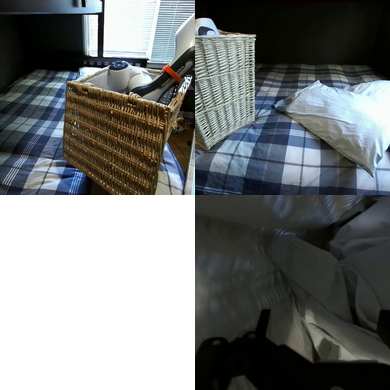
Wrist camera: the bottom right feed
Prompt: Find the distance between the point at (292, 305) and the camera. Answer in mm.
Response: 287 mm

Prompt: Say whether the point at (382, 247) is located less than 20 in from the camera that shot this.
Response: yes

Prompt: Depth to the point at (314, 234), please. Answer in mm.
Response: 339 mm

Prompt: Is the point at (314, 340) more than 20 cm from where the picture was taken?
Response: yes

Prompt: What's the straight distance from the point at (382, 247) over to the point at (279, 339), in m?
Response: 0.173 m

